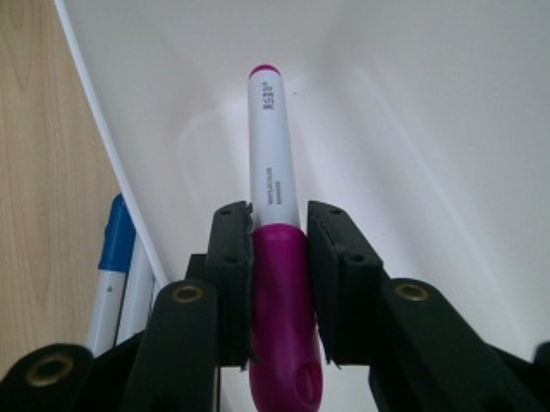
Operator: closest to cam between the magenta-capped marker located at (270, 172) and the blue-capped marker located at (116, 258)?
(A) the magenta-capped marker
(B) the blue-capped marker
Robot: (A) the magenta-capped marker
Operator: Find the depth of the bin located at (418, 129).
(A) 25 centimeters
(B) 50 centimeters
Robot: (A) 25 centimeters
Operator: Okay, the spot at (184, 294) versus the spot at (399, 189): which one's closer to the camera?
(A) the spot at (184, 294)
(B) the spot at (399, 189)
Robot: (A) the spot at (184, 294)
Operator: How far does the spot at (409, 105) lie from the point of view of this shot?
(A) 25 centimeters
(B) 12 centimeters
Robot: (A) 25 centimeters
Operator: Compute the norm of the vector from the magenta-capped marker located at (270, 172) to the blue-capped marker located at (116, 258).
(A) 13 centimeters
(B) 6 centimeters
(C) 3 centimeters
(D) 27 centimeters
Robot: (A) 13 centimeters
